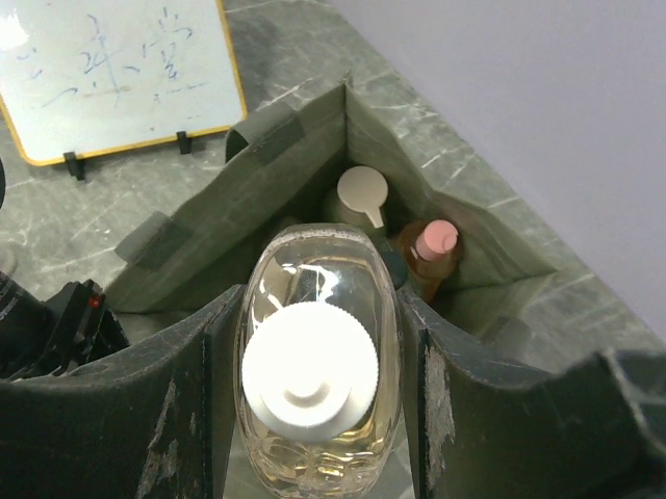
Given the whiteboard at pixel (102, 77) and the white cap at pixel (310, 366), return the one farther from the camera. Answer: The whiteboard
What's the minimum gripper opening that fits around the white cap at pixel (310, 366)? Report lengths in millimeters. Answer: Roughly 34 mm
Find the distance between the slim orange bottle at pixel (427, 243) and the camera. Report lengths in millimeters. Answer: Roughly 359 mm
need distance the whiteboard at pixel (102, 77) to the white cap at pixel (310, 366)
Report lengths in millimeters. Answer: Roughly 583 mm
